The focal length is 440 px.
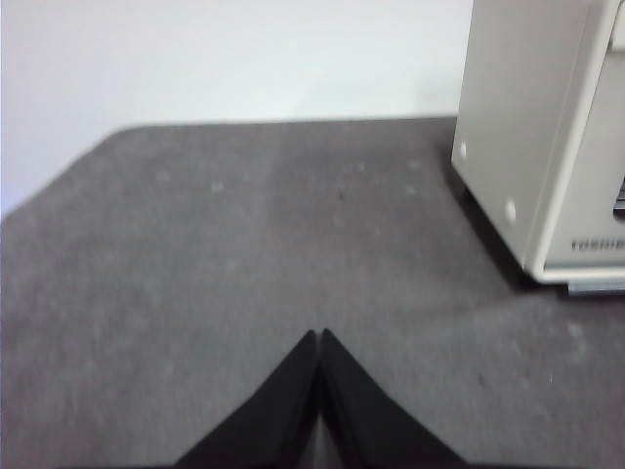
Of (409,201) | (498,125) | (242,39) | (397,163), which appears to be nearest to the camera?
(498,125)

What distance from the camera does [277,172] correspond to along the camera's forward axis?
537 millimetres

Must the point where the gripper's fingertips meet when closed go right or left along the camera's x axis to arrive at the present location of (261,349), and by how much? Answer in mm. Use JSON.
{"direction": "left", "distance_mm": 39}

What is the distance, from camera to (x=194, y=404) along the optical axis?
25.5 centimetres

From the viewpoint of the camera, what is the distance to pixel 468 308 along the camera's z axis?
317 mm

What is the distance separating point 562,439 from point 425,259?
169mm

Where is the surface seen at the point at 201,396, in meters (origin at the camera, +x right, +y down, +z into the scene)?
(-0.069, 0.094, 0.260)

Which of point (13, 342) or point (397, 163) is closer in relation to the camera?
point (13, 342)

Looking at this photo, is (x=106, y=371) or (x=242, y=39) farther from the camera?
(x=242, y=39)

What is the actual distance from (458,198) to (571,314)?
0.597 feet

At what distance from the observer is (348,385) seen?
8.7 centimetres

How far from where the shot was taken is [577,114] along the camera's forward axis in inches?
9.36

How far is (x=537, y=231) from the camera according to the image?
11.19 inches

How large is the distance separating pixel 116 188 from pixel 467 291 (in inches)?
15.75

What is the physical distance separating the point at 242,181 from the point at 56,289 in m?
0.230

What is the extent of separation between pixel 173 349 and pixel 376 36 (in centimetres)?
54.7

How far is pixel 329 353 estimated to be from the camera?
0.106m

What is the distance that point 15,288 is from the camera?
354 mm

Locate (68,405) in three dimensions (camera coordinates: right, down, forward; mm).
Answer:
(-145, 99, 257)

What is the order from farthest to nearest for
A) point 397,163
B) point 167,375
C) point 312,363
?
point 397,163, point 167,375, point 312,363

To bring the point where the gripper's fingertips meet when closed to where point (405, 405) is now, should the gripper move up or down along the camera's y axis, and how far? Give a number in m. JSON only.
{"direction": "down", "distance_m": 0.066}

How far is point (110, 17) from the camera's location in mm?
634

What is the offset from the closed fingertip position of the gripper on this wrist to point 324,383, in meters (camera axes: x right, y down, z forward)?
(0.000, 0.006, -0.018)

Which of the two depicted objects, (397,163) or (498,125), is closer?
(498,125)

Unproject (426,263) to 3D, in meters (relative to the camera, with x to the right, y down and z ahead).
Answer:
(0.088, 0.023, 0.367)

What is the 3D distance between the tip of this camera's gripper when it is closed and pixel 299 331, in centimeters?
18.3

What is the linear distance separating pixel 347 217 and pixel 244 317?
0.164 meters
